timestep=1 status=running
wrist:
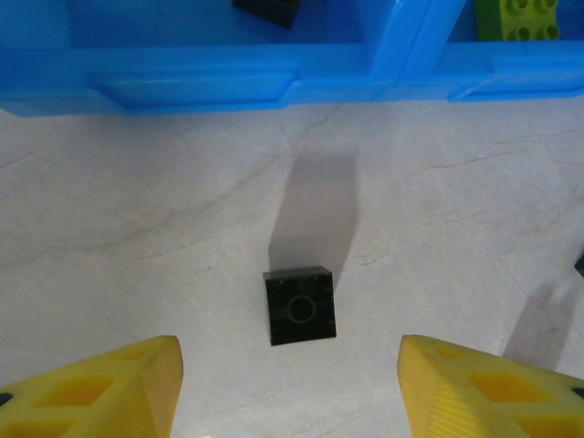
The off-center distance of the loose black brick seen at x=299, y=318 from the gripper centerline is 0.5 centimeters to the right.
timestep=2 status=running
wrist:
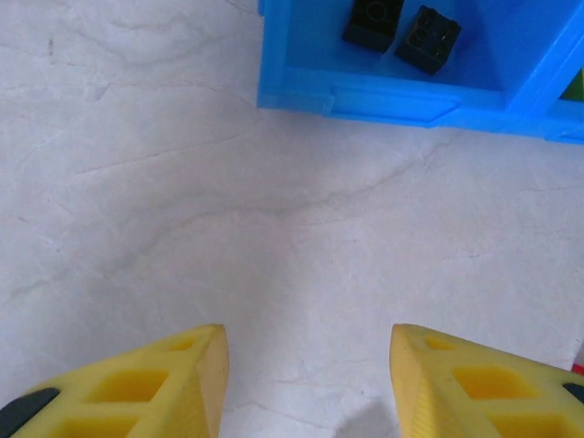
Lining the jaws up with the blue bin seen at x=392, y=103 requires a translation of 5.0 centimeters to the right and 2.0 centimeters up.
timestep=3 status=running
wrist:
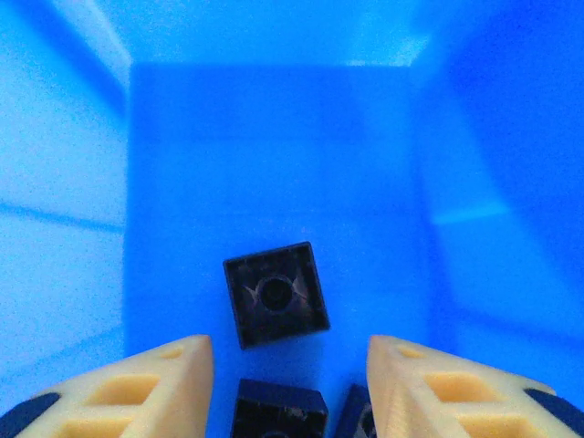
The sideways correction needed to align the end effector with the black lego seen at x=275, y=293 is 0.5 centimeters to the left.
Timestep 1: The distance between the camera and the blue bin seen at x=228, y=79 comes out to 13.3 centimeters.
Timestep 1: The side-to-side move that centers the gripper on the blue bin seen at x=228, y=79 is 2.2 centimeters to the left.
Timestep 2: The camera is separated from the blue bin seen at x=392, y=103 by 22.9 centimeters.
